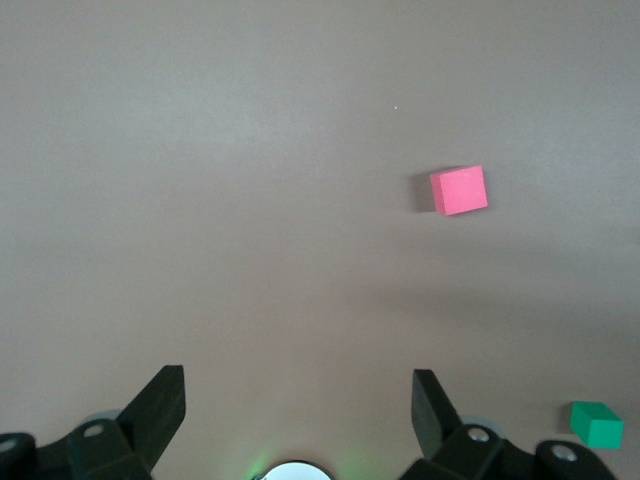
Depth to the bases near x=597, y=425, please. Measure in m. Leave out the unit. 0.608
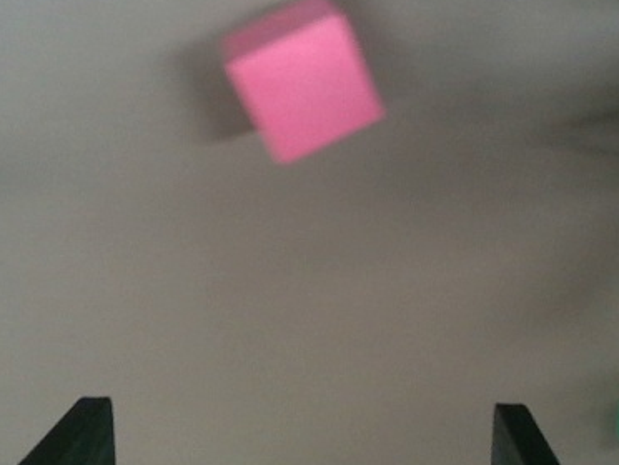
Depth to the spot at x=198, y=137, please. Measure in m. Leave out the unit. 0.381
